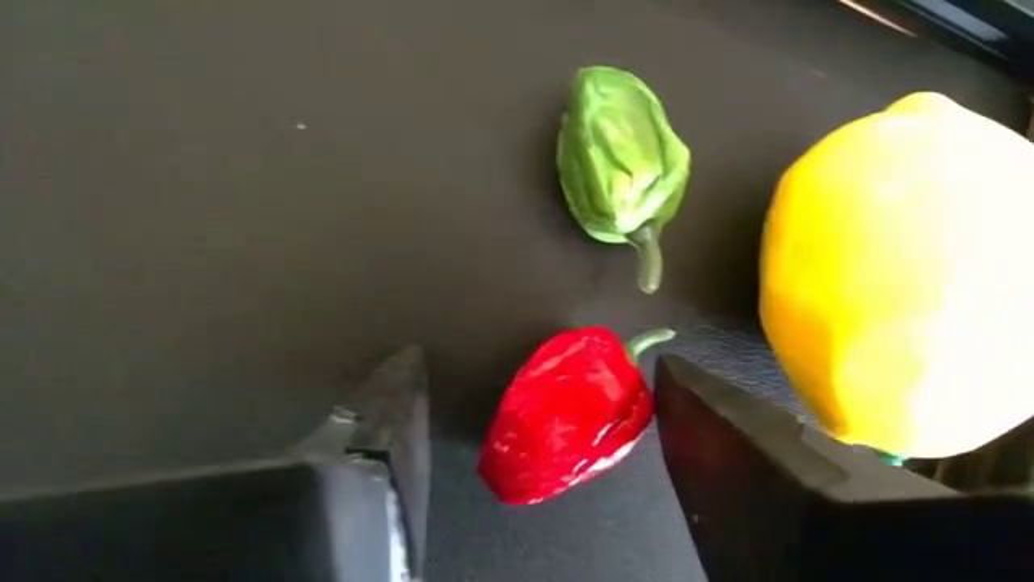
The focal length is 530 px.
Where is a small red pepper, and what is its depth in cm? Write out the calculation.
Pixel: (558, 419)
Edge pixels: (541, 501), (606, 329)
Size in the image = √((606 - 541)² + (501 - 329)²) = 184 px
Real size ≈ 3.4 cm
Depth = focal length × real size / size in the image = 530 × 3.4 / 184 = 9.8 cm
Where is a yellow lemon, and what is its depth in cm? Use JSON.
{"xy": [889, 275], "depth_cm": 9.2}
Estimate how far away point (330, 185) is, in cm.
11.4
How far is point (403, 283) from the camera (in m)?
0.115
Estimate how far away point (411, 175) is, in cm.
11.7
